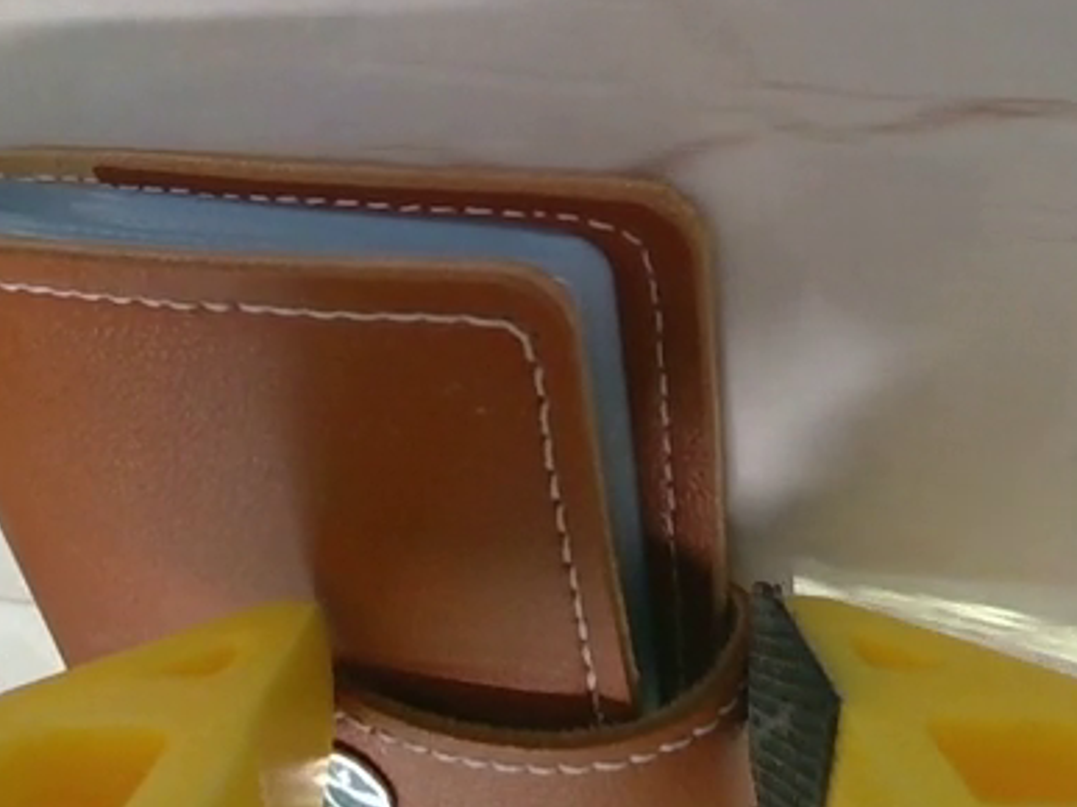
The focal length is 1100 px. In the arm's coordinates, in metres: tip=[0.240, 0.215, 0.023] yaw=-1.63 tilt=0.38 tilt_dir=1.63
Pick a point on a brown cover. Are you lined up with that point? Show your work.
Brown cover: at (198, 435)
Going straight down, the gripper lands at: (541, 655)
Offset right in the image ≈ -0.026 m
Offset up in the image ≈ 0.020 m
Image right, in the arm's axes = (cos(yaw), sin(yaw)) = (cos(-1.63), sin(-1.63)) = (-0.059, -0.998)
Image up, in the arm's axes = (-sin(yaw), cos(yaw)) = (0.998, -0.059)
Move = offset right × image right + offset up × image up = -0.026 × (-0.059, -0.998) + 0.020 × (0.998, -0.059) = (0.021, 0.025) m
New position = tip + move = (0.240, 0.215) + (0.021, 0.025) = (0.261, 0.240) m
Length of the move = √(0.021² + 0.025²) = 0.033 m
Lined up (within 0.02 m)? 0.033 ≥ 0.02, so no
